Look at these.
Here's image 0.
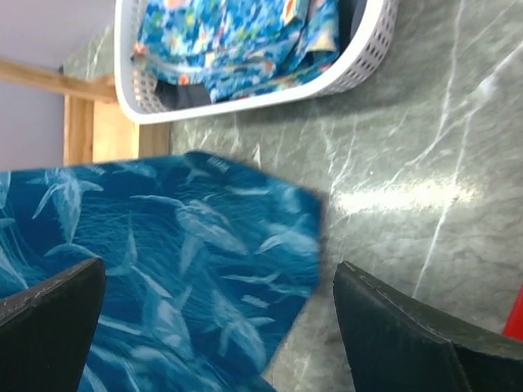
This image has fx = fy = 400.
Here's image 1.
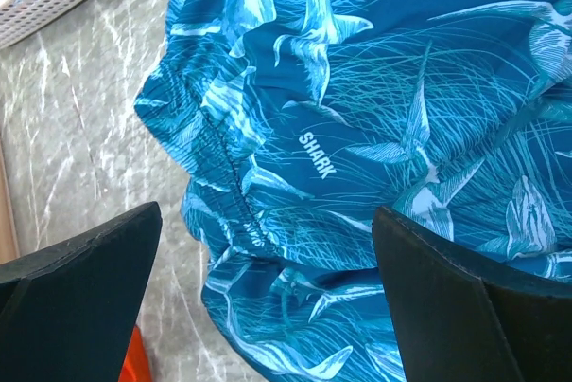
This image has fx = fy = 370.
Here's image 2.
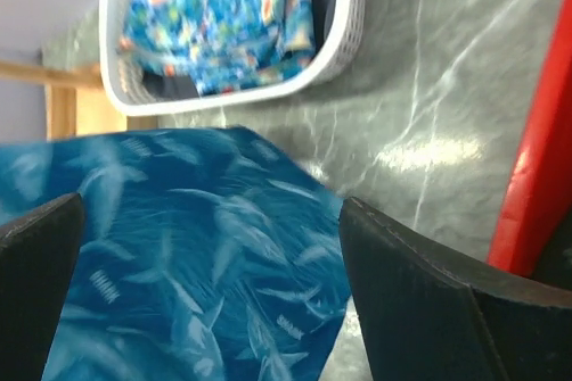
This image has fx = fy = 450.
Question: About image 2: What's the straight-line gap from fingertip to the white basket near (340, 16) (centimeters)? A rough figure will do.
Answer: 26

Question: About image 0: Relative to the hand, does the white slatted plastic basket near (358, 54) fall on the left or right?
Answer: right

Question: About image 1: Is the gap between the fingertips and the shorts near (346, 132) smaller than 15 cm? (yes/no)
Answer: Yes.

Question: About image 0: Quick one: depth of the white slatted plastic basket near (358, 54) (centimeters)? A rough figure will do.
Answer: 29

